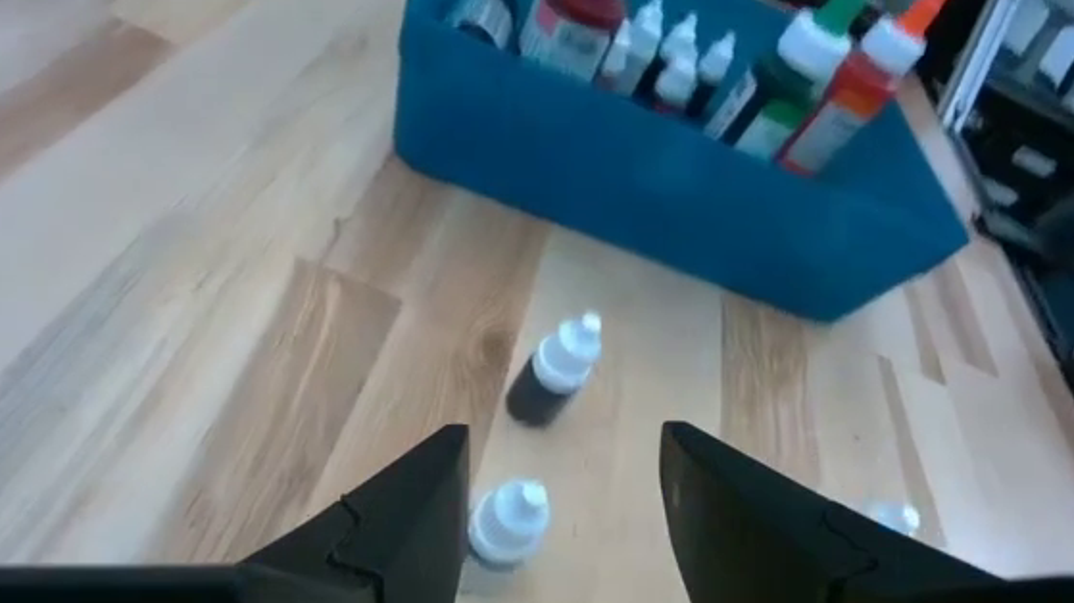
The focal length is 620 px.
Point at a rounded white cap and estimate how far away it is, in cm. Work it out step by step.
Position in the image: (890, 45)
Edges: (869, 29), (914, 63)
Size in the image = sqrt((914 - 869)^2 + (63 - 29)^2) = 56 px
Actual size: about 2.8 cm
Depth = focal length * actual size / size in the image = 620 * 2.8 / 56 = 31.0 cm
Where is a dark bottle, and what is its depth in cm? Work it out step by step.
Position in the image: (550, 381)
Edges: (536, 352), (581, 385)
Size in the image = sqrt((581 - 536)^2 + (385 - 352)^2) = 56 px
Actual size: about 1.8 cm
Depth = focal length * actual size / size in the image = 620 * 1.8 / 56 = 19.9 cm
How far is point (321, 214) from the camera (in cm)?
24.1
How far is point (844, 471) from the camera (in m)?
0.258
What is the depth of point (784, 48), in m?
0.269
